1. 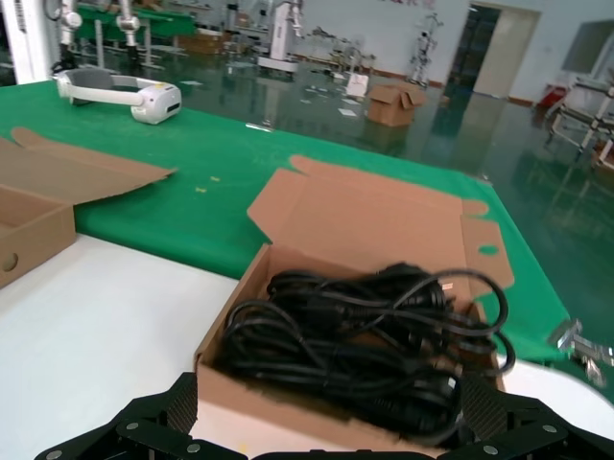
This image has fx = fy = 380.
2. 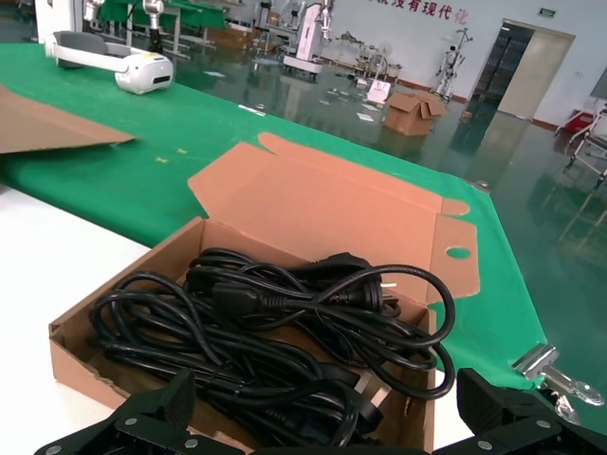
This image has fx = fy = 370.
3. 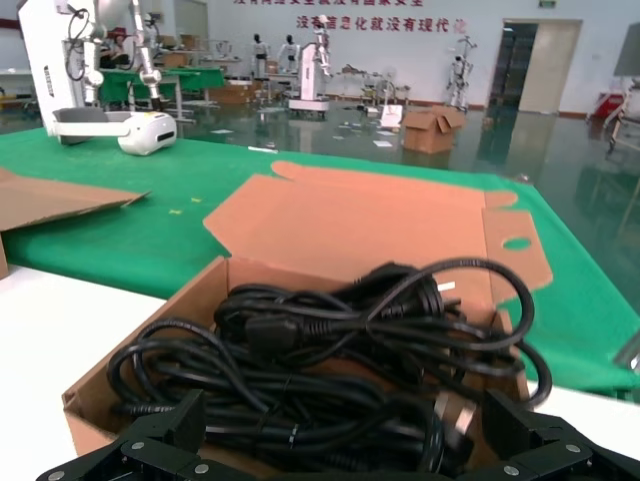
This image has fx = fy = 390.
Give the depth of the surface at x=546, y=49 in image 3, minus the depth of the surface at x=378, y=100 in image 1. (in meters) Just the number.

2.19

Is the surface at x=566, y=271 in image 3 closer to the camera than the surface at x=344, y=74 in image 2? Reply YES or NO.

YES

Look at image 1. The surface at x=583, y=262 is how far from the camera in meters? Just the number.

2.42

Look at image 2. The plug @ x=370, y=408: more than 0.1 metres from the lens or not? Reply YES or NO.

YES

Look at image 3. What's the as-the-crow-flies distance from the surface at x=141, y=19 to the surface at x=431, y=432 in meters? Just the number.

2.86

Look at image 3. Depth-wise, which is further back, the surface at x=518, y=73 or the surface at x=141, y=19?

surface at x=518, y=73

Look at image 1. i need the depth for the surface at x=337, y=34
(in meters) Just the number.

6.17

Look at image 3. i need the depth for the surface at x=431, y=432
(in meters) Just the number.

0.14

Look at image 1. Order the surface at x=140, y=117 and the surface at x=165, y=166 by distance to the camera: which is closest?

surface at x=165, y=166

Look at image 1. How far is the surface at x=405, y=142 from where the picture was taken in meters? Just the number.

3.80

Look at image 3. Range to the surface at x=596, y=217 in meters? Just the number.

2.85

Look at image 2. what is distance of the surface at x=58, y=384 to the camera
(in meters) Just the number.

0.25

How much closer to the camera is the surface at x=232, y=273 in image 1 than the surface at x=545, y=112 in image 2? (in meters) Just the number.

5.64

